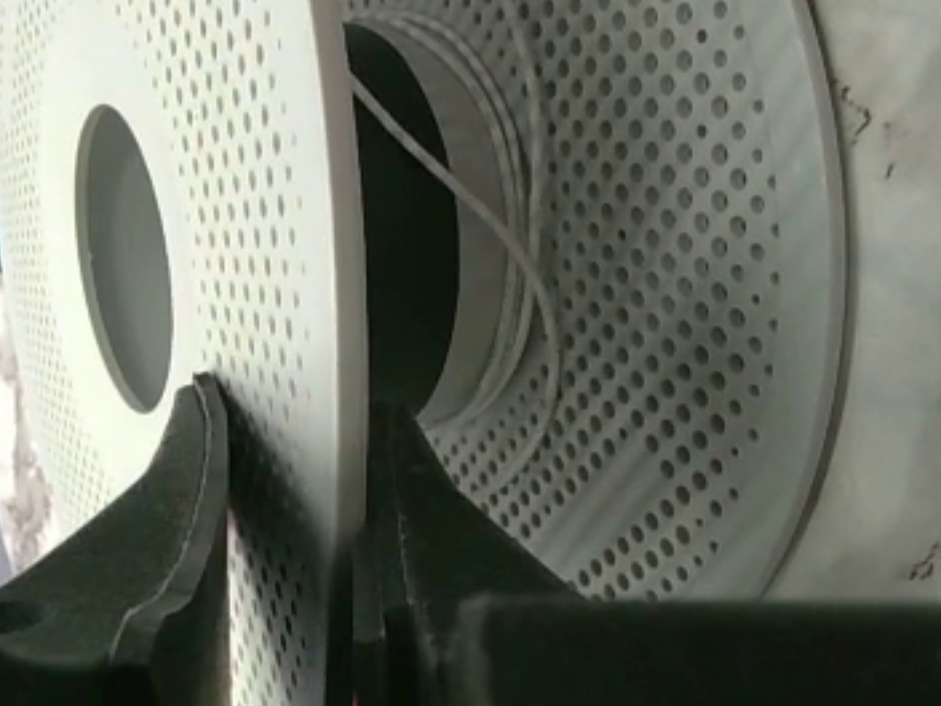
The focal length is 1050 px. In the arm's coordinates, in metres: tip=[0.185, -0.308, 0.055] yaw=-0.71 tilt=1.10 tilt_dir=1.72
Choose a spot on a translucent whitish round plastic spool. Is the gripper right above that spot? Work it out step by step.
Translucent whitish round plastic spool: pixel (696, 260)
Spot straight below the gripper: (597, 358)
Offset right in the picture ~ 0.019 m
Offset up in the picture ~ 0.021 m
Picture right, in the arm's axes = (cos(yaw), sin(yaw)) = (cos(-0.71), sin(-0.71)) = (0.758, -0.652)
Picture up, in the arm's axes = (-sin(yaw), cos(yaw)) = (0.652, 0.758)
Move = offset right * picture right + offset up * picture up = 0.019 * (0.758, -0.652) + 0.021 * (0.652, 0.758) = (0.028, 0.004) m
New position = tip + move = (0.185, -0.308) + (0.028, 0.004) = (0.213, -0.304) m
Length of the move = sqrt(0.028**2 + 0.004**2) = 0.028 m
Lined up (within 0.02 m)? 0.028 >= 0.02, so no
